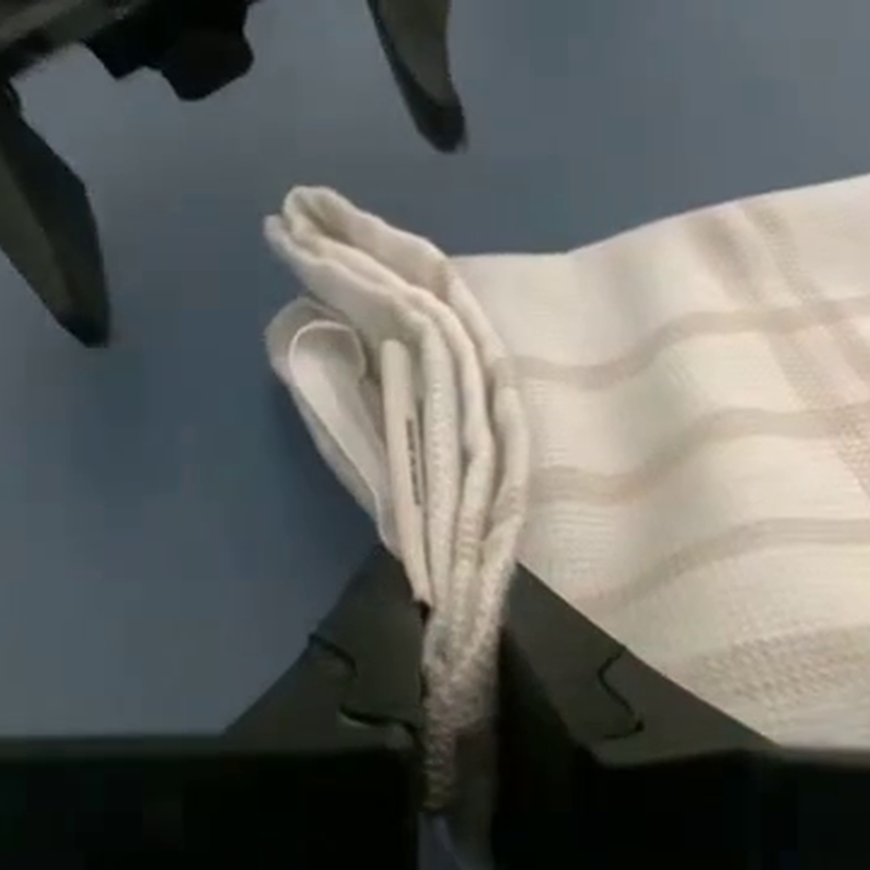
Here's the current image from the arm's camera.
[INFO] Wrist camera up/down from the tool axis toward the soft white woven cloth towel at (822, 373): up
[INFO] fingertip plane to the soft white woven cloth towel at (822, 373): 5.1 centimetres
[INFO] the soft white woven cloth towel at (822, 373) lateral side vs the fingertips: right
